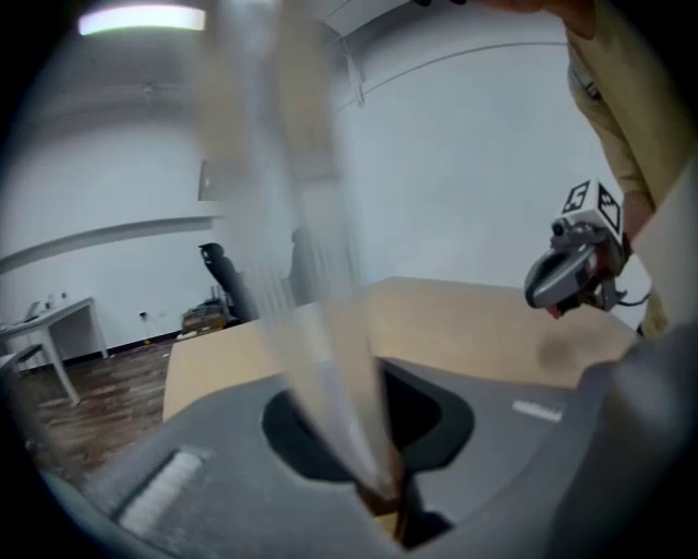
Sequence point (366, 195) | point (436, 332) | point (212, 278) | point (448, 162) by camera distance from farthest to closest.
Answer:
point (212, 278), point (366, 195), point (448, 162), point (436, 332)

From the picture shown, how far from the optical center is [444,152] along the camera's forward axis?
0.65 meters

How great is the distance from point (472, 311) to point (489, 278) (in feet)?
1.25

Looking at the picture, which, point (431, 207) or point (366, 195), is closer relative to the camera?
point (431, 207)

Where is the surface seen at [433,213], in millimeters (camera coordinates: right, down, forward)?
(396, -320, 756)

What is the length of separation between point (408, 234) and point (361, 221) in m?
0.34

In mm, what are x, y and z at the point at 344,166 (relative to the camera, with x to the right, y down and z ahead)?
(-79, -808, 1073)

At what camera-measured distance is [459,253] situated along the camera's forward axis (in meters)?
0.70

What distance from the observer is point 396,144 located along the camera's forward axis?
79.6 centimetres

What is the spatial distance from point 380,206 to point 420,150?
0.40m

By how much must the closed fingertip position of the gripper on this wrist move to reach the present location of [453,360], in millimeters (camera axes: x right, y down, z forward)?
(150, 82, 116)

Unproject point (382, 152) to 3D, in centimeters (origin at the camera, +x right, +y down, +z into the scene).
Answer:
(16.7, -76.5, 86.4)

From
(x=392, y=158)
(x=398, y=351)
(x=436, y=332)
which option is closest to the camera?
(x=398, y=351)

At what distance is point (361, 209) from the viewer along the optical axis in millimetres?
1040

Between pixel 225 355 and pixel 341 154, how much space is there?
1.35 meters

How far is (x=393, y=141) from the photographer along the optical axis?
0.80m

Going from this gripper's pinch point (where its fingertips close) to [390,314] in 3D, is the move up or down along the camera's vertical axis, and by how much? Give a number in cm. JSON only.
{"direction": "down", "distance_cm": 4.7}

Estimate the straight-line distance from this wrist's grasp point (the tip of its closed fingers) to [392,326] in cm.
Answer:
26.4

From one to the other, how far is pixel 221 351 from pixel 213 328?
1851 mm

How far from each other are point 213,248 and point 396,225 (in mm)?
1464

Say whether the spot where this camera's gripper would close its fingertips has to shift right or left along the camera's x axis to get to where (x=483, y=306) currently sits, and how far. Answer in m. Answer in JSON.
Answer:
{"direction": "right", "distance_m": 0.374}

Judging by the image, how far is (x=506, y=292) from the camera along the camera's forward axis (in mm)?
501

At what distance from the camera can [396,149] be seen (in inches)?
31.64

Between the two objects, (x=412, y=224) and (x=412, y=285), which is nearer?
(x=412, y=285)

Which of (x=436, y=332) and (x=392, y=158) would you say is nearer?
(x=436, y=332)

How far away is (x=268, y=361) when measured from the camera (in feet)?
0.80

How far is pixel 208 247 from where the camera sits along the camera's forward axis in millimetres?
1133
